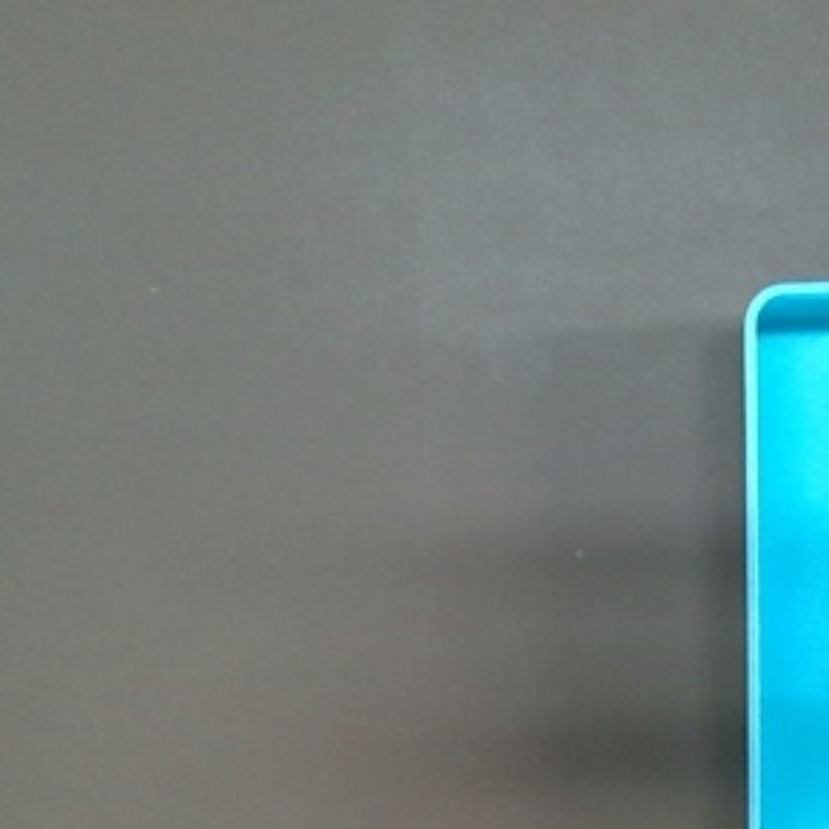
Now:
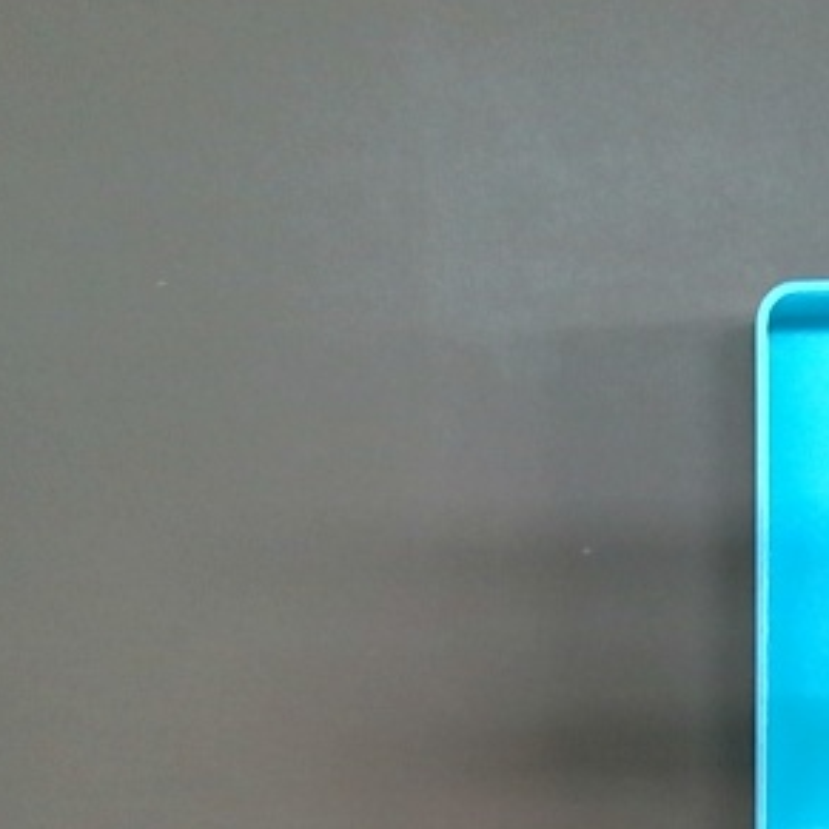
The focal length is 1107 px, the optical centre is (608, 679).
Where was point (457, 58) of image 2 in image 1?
[446, 63]
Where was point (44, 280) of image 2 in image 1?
[36, 287]
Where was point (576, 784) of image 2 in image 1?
[571, 787]
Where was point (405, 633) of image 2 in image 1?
[399, 637]
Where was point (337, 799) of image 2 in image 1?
[332, 803]
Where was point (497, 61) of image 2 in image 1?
[486, 66]
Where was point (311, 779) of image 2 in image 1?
[307, 783]
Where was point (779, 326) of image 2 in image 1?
[767, 328]
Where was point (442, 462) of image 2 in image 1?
[435, 467]
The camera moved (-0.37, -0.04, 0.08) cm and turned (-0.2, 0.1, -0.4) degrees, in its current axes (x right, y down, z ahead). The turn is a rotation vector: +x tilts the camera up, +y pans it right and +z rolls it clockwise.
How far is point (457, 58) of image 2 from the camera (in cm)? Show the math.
Match in image 1: (446, 63)
Lens distortion: small
Corrected for the turn = (446, 63) rotated by (0.2, -0.1, 0.4) degrees = (448, 57)
Shift in x = 448 - 457 = -9 px, too small to triangulate
Estimated depth ≈ 49.0 cm
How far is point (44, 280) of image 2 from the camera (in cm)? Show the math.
Match in image 1: (36, 287)
Lens distortion: small
Corrected for the turn = (36, 287) rotated by (0.2, -0.1, 0.4) degrees = (36, 278)
Shift in x = 36 - 44 = -8 px, too small to triangulate
Estimated depth ≈ 52.5 cm
